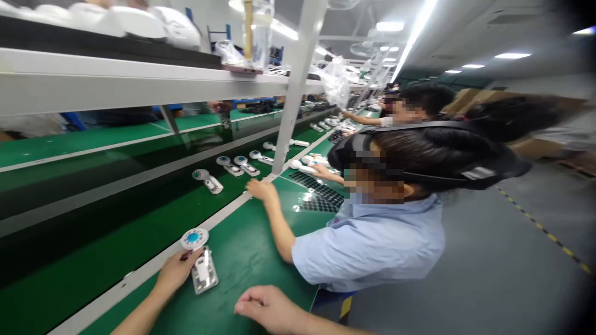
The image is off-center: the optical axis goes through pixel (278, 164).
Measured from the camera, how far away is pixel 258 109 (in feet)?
5.96

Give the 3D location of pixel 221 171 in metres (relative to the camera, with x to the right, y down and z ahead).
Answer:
(-0.330, 0.051, 0.844)

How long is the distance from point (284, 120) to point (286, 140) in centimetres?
10.0

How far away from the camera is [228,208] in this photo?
21.15 inches

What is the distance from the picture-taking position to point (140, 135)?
1401mm

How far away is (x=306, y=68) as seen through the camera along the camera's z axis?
387 millimetres

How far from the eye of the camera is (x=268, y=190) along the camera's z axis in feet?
1.63

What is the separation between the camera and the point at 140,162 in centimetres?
113.2

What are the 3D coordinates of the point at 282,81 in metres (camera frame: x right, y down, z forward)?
(0.013, -0.313, 0.404)

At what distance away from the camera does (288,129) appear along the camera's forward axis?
53.7 centimetres

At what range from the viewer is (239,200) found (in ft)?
1.89

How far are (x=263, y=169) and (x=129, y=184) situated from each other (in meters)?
0.62

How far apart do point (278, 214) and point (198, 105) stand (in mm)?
1657

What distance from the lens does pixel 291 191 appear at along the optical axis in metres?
0.66

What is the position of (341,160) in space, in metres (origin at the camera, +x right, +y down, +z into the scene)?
(0.138, -0.014, 0.316)
